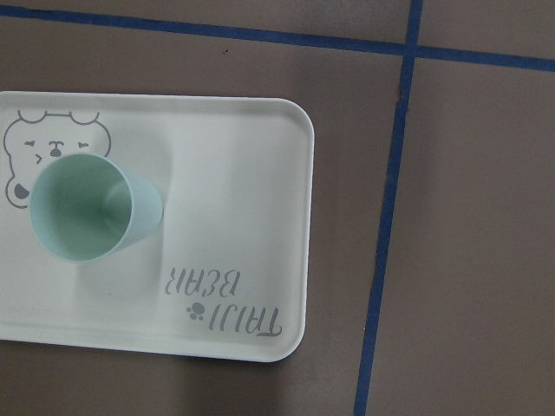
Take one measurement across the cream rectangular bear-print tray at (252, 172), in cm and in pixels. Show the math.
Real span: about 22.5 cm
Opposite edges: (151, 352), (158, 95)
Span in the image = sqrt((158 - 151)^2 + (352 - 95)^2) = 257 px
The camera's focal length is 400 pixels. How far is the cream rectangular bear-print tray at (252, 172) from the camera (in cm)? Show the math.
Distance from the camera = focal length * real span / span in the image = 400 * 22.5 / 257 = 35.0 cm
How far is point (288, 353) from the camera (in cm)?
33.6
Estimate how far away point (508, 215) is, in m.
0.33
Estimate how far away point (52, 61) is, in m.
0.37
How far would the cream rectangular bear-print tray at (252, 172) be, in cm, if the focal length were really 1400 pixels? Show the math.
Distance from the camera = focal length * real span / span in the image = 1400 * 22.5 / 257 = 122.6 cm
